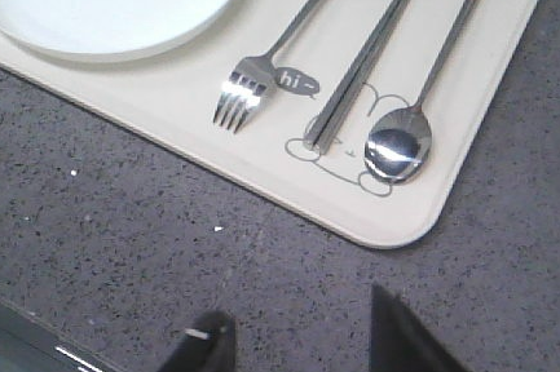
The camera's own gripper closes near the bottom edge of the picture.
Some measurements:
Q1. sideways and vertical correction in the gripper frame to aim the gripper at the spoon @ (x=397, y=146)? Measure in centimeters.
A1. You'd move 5.5 cm right and 4.0 cm down.

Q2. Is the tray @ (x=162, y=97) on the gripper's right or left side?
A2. Going by the photo, left.

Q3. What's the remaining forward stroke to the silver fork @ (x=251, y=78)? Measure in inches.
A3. Close to 10.9 in.

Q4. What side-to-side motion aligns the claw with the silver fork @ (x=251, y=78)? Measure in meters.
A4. It comes to 0.031 m left.

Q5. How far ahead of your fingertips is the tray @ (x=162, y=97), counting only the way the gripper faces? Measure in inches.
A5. That'd be 10.9 in.

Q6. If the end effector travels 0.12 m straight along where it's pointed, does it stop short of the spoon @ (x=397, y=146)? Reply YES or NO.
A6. YES

